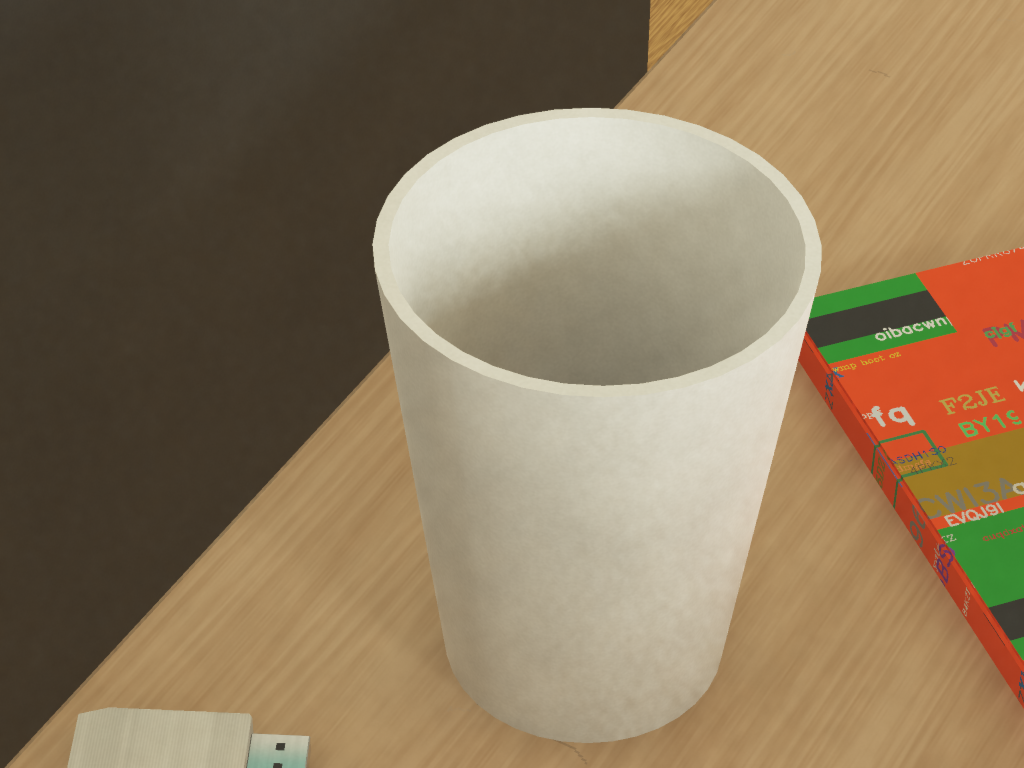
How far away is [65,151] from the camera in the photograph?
77.6 centimetres

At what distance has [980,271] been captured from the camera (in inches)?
28.01

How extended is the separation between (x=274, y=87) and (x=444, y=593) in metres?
0.291

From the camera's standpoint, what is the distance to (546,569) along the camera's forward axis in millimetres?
573

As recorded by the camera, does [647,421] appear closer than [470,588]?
Yes

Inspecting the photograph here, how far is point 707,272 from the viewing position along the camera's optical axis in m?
0.604

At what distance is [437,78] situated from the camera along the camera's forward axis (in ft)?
3.135

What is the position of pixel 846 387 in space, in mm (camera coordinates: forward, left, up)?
(681, -76, -1)

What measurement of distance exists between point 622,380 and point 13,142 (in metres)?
0.202

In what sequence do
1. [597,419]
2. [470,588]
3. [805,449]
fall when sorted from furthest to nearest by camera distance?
[805,449] > [470,588] > [597,419]

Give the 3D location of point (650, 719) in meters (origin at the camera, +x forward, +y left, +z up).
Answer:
(0.615, -0.028, -0.069)

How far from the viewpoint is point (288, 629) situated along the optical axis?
63.9 cm

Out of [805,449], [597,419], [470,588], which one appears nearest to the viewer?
[597,419]

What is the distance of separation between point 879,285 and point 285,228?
9.74 inches

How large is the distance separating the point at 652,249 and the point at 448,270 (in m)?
0.043

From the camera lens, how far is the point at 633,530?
563 mm

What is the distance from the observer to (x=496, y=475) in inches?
21.95

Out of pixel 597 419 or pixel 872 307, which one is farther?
pixel 872 307

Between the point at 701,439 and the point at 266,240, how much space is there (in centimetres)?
36.2

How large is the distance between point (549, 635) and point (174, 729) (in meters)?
0.079

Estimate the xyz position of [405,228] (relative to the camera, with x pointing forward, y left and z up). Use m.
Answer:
(0.577, 0.020, 0.030)

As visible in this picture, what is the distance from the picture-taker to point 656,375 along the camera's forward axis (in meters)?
0.625

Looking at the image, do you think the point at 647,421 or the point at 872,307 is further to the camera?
the point at 872,307
